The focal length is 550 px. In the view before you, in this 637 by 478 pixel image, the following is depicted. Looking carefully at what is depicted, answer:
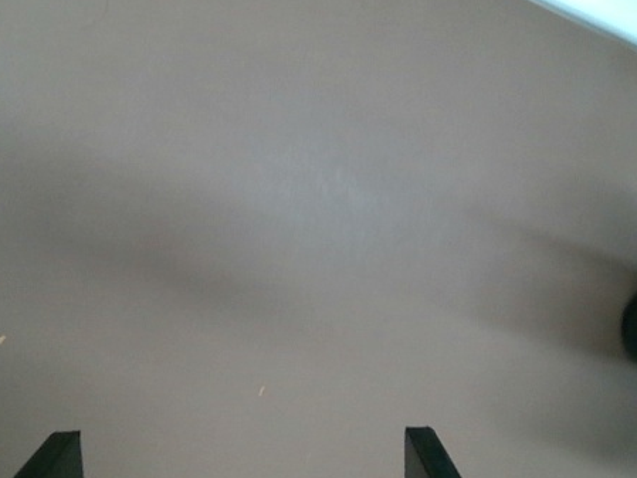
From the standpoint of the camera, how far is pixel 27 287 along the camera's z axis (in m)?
0.486

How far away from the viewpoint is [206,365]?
518 millimetres

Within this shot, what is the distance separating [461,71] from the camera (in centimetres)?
52.2

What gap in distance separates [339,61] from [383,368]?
0.967 ft

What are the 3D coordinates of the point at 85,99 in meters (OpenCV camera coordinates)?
(-0.209, -0.125, 0.477)

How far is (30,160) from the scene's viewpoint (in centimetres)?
47.6

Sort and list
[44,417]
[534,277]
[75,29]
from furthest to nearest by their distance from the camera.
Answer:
[534,277] > [44,417] > [75,29]

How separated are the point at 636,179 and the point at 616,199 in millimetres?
27

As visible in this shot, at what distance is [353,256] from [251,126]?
0.506ft

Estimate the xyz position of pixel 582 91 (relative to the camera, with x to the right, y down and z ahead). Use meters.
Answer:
(0.251, -0.141, 0.540)

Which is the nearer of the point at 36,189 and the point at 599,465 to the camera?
the point at 36,189

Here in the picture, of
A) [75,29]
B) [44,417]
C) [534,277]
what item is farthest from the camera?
[534,277]

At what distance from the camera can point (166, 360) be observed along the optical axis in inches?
20.15

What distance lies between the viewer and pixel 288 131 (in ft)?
1.660

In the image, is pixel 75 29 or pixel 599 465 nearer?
pixel 75 29

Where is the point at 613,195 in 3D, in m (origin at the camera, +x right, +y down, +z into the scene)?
(0.288, -0.043, 0.556)

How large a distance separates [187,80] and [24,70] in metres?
0.144

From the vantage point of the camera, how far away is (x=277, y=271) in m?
0.518

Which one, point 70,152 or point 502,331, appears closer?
point 70,152

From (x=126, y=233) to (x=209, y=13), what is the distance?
21.2 cm

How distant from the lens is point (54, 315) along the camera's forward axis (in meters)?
0.492

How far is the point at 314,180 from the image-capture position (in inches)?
20.24

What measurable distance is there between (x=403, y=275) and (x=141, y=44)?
32.3 cm
